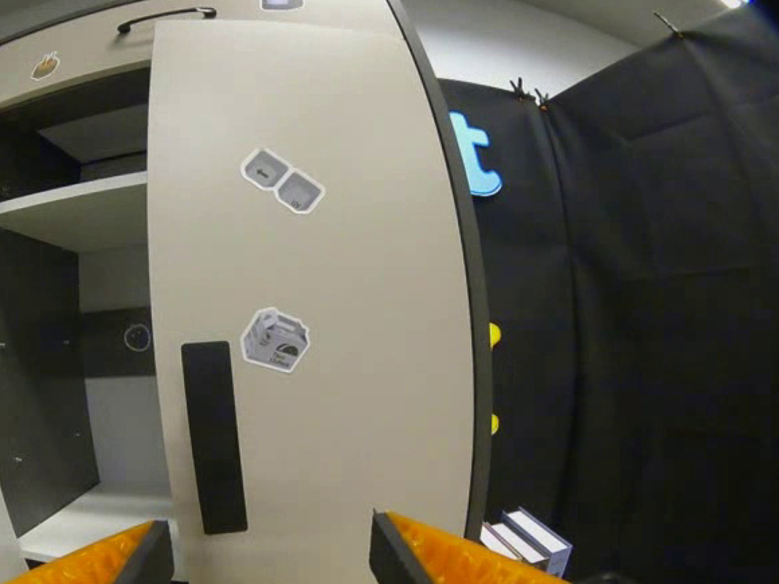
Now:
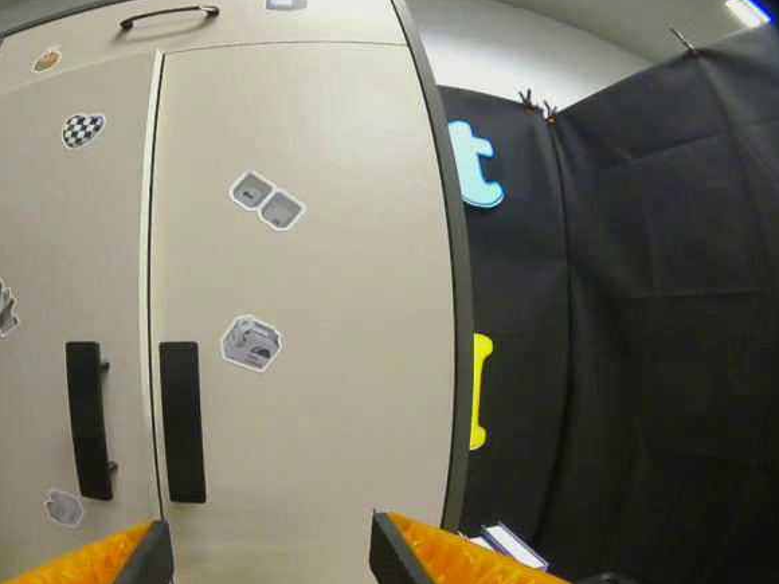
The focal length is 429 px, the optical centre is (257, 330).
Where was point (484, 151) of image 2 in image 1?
[480, 140]
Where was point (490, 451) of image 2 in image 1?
[508, 436]
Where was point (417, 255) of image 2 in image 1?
[430, 244]
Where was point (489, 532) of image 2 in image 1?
[510, 518]
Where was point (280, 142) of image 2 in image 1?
[287, 138]
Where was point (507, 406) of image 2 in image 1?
[518, 394]
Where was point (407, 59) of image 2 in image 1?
[405, 52]
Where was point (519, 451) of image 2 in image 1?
[536, 434]
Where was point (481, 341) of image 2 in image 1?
[492, 329]
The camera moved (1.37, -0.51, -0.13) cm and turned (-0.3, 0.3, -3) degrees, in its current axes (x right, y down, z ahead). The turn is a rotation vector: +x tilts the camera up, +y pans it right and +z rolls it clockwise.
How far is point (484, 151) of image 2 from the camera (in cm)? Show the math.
Match in image 1: (480, 140)
Lens distortion: too large to triangulate
Depth by eye: about 89.0 cm
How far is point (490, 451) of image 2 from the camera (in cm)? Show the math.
Match in image 1: (508, 436)
Lens distortion: too large to triangulate
Depth by eye: about 87.3 cm
